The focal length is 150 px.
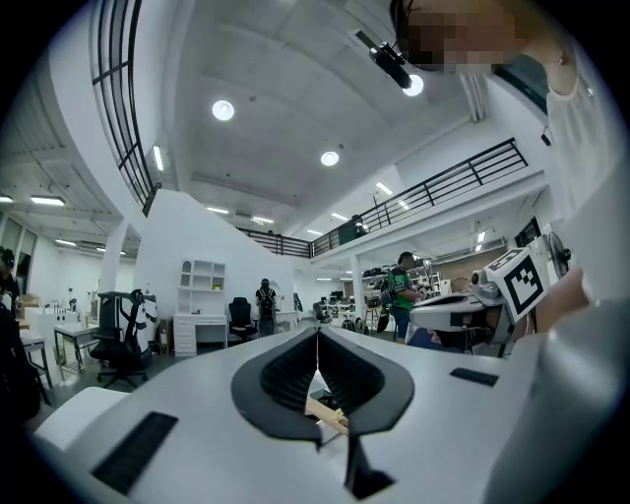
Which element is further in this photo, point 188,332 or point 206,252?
point 206,252

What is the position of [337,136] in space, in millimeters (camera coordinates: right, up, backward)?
(762, 3882, -4148)

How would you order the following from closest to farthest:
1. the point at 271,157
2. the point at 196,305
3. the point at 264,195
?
the point at 196,305
the point at 271,157
the point at 264,195

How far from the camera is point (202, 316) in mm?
2276

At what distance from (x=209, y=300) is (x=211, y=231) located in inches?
62.77

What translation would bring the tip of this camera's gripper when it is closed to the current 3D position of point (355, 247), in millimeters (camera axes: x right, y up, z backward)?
(1311, 225, -4478)

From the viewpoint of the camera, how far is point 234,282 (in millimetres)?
3196

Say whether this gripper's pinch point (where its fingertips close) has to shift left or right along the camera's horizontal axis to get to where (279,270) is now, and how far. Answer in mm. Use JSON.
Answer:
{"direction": "left", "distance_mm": 998}

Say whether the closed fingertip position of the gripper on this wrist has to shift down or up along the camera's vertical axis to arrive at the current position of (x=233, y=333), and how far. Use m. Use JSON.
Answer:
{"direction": "down", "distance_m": 1.603}

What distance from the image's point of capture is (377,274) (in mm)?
4098

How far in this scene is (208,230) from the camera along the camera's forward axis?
3.06 m

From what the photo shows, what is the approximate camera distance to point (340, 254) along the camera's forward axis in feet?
16.80

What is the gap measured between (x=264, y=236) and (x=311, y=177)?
10.509 ft

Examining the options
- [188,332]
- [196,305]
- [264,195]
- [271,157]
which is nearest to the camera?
[188,332]

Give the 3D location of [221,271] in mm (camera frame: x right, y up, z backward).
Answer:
(-2087, -413, -3033)

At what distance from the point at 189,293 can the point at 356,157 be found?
21.137 feet

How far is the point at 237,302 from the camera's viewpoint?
3.06 m

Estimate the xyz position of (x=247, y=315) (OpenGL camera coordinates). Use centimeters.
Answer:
(-153.0, -144.0, -309.6)

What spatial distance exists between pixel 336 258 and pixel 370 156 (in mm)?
3917

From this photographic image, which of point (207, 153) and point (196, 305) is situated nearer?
point (196, 305)

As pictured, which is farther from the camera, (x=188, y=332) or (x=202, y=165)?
(x=202, y=165)

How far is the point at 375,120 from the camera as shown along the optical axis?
350.8 centimetres

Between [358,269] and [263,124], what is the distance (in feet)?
17.88

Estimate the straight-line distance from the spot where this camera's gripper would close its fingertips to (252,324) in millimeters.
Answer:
3726

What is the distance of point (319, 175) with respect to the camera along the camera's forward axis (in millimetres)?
5834

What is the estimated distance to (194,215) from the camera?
292.3 cm

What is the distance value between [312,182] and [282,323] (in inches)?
223.33
